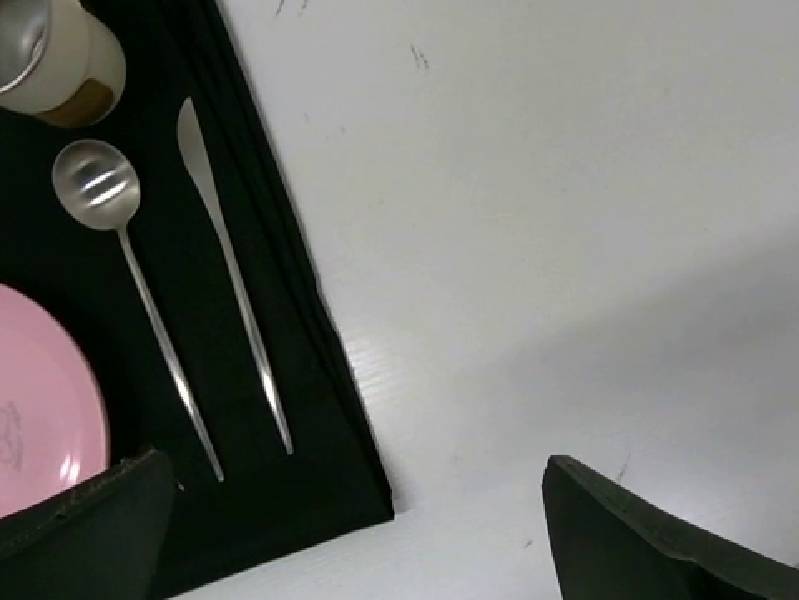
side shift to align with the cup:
15.5 cm left.
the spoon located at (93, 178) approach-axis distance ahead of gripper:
24.8 cm.
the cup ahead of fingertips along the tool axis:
24.3 cm.
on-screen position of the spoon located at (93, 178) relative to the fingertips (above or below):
Above.
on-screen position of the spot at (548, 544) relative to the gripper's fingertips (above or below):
Below.
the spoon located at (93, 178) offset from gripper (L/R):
16.0 cm left.
